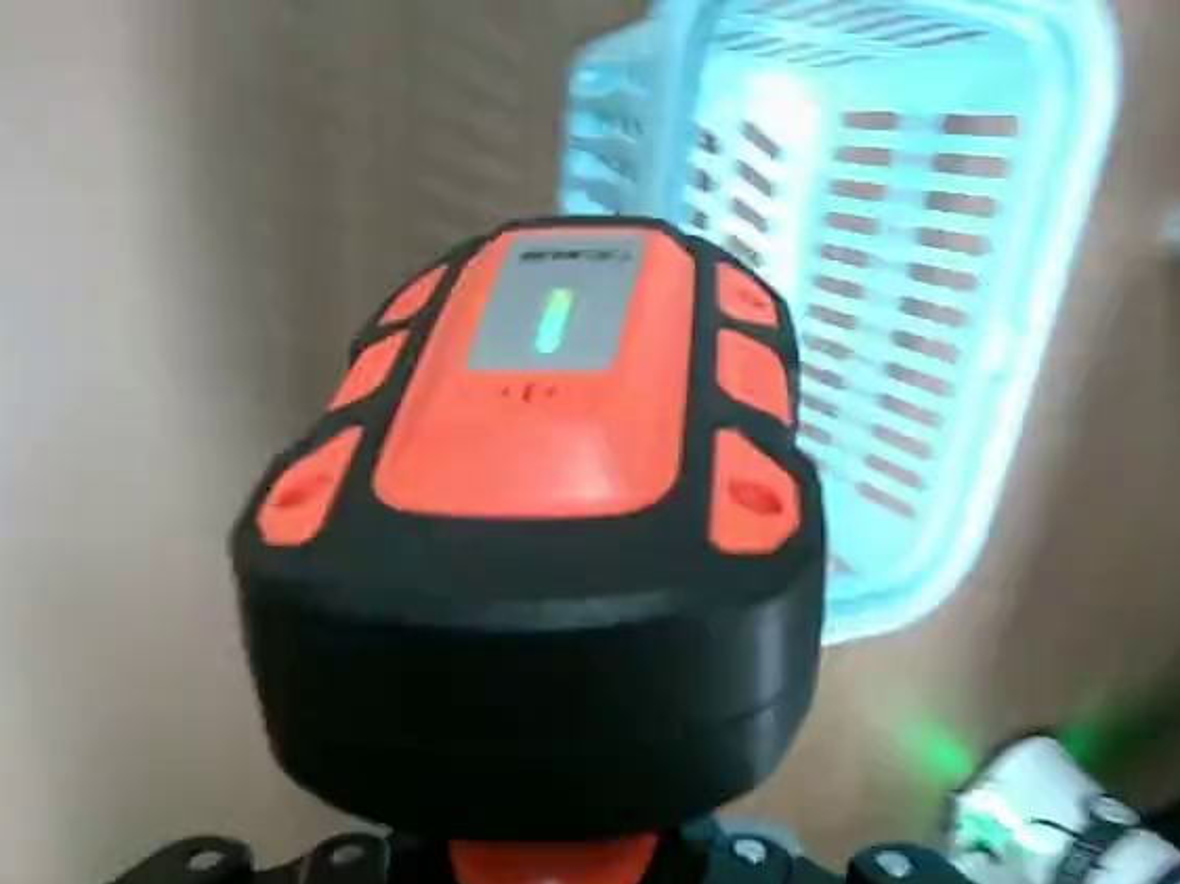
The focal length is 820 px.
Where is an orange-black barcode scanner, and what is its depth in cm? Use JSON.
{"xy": [532, 561], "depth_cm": 7.2}
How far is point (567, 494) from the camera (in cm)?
7.8
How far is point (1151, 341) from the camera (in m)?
0.723
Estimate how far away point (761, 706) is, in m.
0.077
